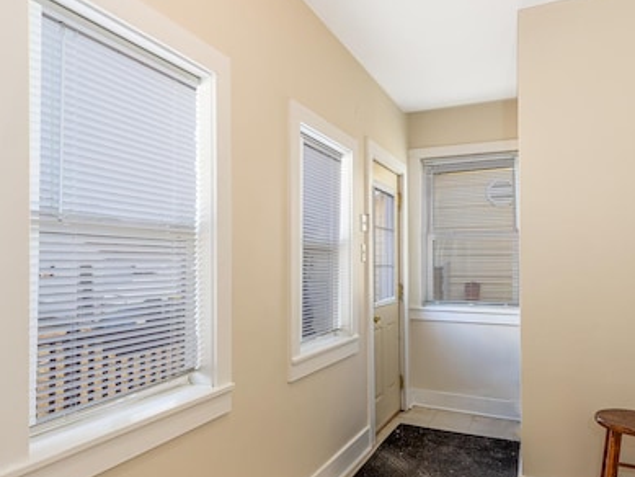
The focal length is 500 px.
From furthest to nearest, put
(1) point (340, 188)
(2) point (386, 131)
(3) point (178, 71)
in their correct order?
(2) point (386, 131)
(1) point (340, 188)
(3) point (178, 71)

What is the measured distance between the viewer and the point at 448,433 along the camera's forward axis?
3.96 m

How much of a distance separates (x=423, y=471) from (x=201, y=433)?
6.39 ft

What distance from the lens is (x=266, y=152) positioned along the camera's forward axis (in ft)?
7.73

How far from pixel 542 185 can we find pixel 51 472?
8.83ft

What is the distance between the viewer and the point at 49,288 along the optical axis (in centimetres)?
136

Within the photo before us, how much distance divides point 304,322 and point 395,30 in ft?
6.18

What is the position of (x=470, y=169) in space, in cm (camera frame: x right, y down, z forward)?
(141, -64, 466)

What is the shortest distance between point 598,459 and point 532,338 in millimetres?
690

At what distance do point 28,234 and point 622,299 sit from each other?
9.10 ft

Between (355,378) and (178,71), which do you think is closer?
(178,71)

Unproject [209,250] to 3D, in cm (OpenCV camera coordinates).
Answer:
(-43, 5, 196)

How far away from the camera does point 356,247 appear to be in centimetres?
348

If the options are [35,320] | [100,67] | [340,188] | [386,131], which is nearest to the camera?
[35,320]

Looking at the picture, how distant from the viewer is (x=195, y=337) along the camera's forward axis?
197 cm

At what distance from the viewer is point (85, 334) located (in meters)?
1.47

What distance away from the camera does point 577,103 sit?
9.23 ft

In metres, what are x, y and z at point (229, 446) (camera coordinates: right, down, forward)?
(-0.36, 0.86, 2.05)

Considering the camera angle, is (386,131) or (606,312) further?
(386,131)

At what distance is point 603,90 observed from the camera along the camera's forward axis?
2.76 m

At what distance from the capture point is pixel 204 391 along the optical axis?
191 cm

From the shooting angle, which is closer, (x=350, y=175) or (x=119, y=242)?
(x=119, y=242)

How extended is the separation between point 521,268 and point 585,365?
602 mm
